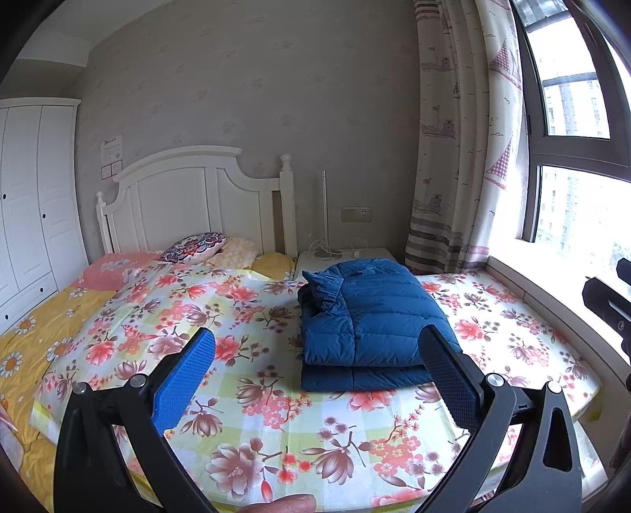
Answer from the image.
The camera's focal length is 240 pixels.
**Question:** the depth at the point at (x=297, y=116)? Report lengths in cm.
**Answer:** 111.4 centimetres.

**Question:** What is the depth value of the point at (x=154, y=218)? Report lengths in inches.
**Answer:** 50.0 inches.

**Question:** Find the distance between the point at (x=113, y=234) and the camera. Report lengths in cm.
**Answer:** 130.0 centimetres.

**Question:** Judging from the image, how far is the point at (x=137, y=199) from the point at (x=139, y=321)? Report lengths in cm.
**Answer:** 124.4 centimetres.

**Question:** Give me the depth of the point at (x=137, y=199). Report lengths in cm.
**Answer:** 122.2 centimetres.

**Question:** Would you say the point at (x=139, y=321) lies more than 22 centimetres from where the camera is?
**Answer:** Yep.

